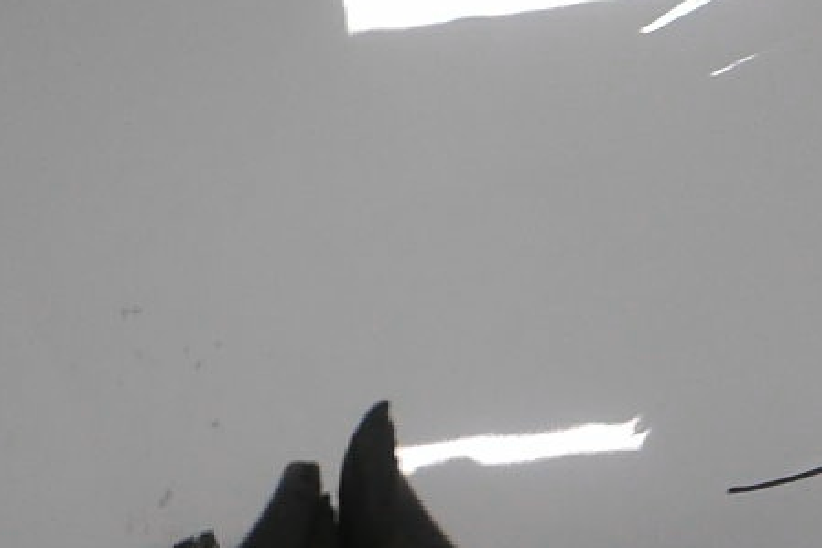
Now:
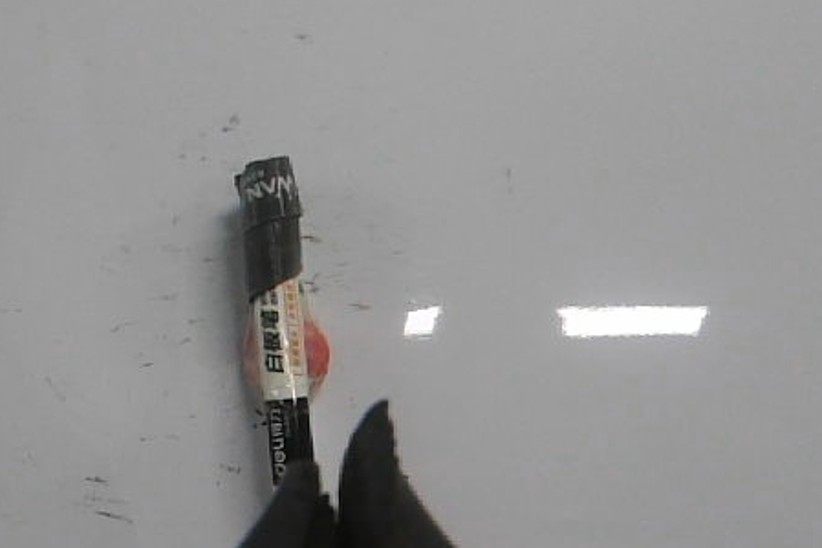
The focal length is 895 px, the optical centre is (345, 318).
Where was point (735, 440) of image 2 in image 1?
out of view
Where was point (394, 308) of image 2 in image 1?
out of view
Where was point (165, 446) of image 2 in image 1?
out of view
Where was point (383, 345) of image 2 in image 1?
out of view
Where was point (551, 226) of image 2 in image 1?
hidden
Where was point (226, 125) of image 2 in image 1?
[162, 493]
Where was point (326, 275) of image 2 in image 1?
out of view
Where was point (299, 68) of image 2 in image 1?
[216, 441]
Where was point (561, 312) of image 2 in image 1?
out of view
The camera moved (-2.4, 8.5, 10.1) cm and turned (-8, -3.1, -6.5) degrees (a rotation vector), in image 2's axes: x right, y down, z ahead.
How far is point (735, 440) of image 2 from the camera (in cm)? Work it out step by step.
Same point in image 1: out of view, so can't triangulate
Depth by eye: about 32.4 cm
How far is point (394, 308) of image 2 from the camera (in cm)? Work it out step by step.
Same point in image 1: out of view, so can't triangulate
Depth by eye: about 33.2 cm
